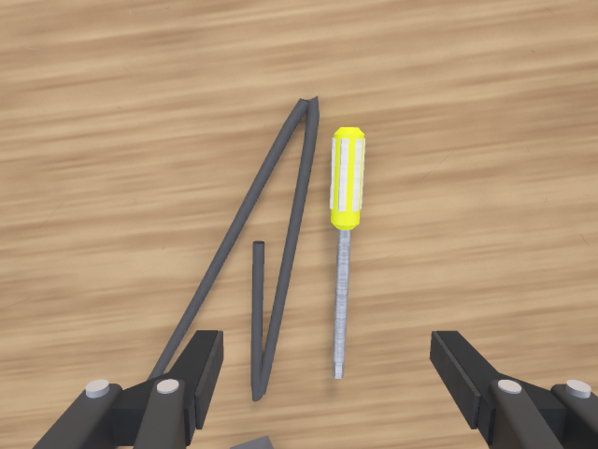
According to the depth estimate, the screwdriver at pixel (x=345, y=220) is 20.5 centimeters from the camera.
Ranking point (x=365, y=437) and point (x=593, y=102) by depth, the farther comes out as point (x=365, y=437).
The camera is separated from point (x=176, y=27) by 19.8 centimeters.
